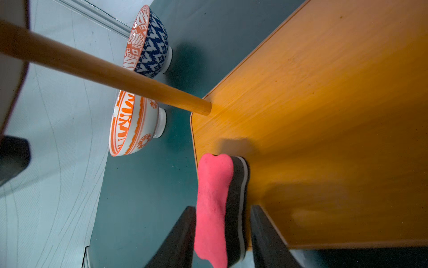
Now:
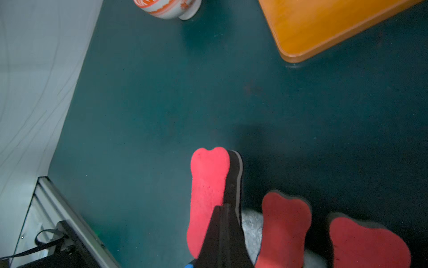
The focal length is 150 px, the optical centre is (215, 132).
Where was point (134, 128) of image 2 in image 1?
[125, 234]
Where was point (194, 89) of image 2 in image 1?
[158, 214]
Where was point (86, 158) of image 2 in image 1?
[103, 245]
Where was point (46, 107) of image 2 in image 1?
[83, 189]
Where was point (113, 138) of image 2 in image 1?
[115, 235]
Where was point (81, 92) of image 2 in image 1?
[105, 174]
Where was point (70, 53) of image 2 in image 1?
[97, 142]
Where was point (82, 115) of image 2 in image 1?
[104, 198]
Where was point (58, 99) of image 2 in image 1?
[91, 180]
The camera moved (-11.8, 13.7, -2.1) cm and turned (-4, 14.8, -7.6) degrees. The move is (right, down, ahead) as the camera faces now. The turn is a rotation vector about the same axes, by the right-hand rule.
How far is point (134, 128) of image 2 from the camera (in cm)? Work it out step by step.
Match in image 1: (125, 234)
Lens distortion: small, but non-square pixels can throw off triangulation
Estimated depth: about 25.6 cm
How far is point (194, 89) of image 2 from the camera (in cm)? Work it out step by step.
Match in image 1: (158, 214)
Lens distortion: small, but non-square pixels can throw off triangulation
Estimated depth: about 21.2 cm
